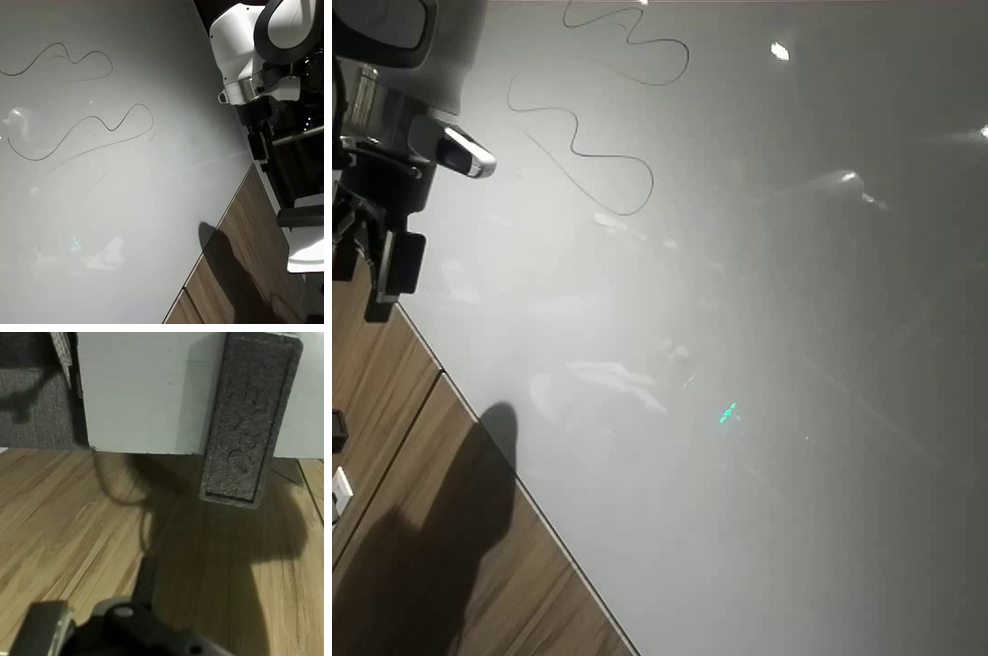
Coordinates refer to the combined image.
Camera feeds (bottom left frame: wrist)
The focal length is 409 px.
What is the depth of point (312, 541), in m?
0.80
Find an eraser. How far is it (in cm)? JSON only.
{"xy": [247, 415], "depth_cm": 30.0}
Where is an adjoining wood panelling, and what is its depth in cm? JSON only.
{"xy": [12, 510], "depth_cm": 90.1}
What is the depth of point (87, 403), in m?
0.33
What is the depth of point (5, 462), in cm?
120.8
